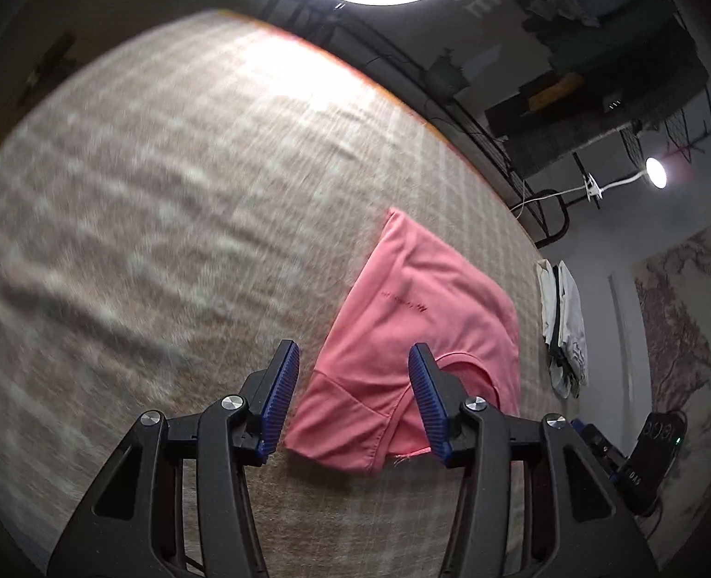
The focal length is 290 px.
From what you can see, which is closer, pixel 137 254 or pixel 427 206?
pixel 137 254

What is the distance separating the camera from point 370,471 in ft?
0.537

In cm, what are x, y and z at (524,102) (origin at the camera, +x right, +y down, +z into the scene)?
(63.0, -67.9, 74.2)

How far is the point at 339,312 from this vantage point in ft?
0.665

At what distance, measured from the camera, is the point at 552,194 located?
3.812ft

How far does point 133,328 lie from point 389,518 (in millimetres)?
227

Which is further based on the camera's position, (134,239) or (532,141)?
(532,141)

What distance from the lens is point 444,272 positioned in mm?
269

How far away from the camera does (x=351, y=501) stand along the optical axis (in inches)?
6.41

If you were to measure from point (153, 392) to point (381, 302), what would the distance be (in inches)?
6.68

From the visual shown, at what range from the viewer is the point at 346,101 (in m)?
0.295

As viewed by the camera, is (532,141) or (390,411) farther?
(532,141)

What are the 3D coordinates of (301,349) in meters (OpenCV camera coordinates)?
(-0.035, 0.040, 0.181)

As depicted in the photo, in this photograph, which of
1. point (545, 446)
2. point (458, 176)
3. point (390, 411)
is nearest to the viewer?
point (545, 446)

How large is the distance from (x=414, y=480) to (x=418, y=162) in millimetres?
360

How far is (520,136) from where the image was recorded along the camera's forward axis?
0.727 m

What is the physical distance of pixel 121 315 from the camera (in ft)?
0.386

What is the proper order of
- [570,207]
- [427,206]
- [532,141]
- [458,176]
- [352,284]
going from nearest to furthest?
[352,284] < [427,206] < [458,176] < [532,141] < [570,207]

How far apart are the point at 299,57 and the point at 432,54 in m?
1.079

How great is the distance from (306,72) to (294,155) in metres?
0.159

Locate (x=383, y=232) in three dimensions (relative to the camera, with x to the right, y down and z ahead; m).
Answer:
(0.025, -0.050, 0.249)

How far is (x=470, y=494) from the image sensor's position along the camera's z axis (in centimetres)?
4.8

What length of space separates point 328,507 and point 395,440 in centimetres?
6.9
